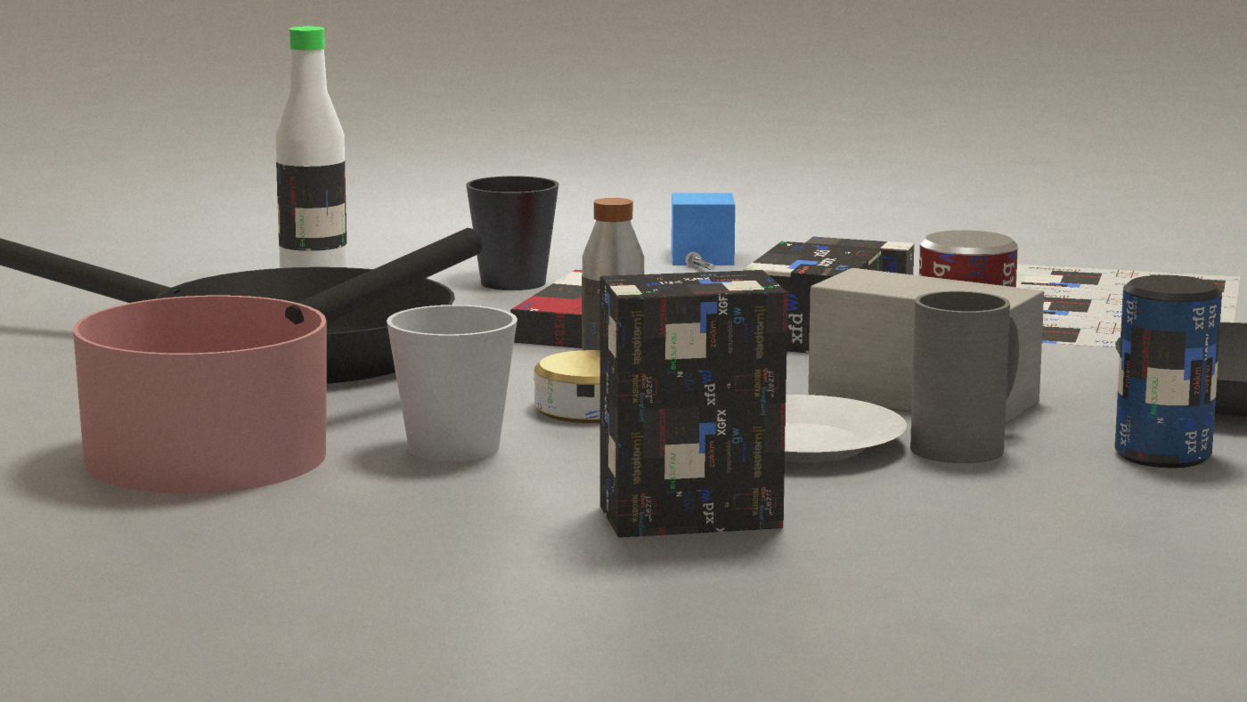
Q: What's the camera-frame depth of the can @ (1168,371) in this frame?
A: ~1.70 m
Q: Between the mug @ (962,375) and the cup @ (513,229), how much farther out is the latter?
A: ~0.50 m
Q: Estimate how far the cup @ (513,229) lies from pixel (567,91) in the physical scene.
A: ~1.21 m
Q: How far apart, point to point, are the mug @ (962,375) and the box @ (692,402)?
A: ~0.24 m
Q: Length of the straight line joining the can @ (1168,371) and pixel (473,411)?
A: ~0.47 m
